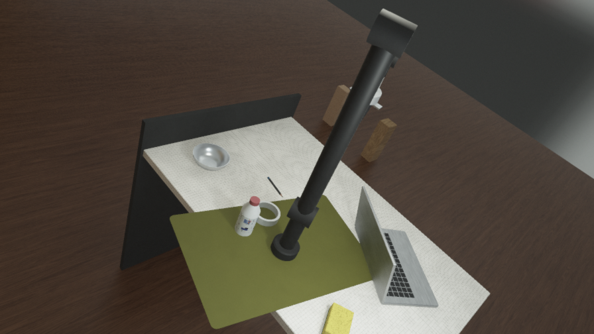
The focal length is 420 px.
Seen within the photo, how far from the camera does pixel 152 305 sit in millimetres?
1730

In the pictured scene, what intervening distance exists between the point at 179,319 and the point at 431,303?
1.015 meters

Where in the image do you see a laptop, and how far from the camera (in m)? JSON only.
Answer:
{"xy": [382, 264], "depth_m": 1.211}

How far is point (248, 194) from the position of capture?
1425mm

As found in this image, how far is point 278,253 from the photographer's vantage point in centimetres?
123.7

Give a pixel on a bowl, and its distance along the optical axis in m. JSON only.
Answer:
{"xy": [211, 156], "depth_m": 1.499}

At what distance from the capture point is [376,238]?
4.115 ft

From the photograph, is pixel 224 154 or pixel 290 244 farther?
pixel 224 154

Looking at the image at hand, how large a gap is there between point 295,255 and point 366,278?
0.816 feet

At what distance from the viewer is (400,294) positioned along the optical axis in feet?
4.258

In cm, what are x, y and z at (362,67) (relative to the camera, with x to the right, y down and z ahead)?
(13.0, -19.9, 83.0)

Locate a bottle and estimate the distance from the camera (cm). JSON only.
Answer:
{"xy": [248, 217], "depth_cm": 122.2}

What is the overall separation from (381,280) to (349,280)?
4.09 inches

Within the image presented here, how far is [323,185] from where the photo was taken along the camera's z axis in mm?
1060

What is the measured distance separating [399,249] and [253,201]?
57.9 centimetres

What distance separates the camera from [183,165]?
1423mm

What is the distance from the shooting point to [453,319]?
1313 millimetres

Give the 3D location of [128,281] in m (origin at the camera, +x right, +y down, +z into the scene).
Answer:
(-0.715, 0.487, 1.773)

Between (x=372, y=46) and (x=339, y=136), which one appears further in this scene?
(x=339, y=136)

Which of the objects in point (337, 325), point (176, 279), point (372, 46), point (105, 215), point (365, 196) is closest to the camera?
point (372, 46)
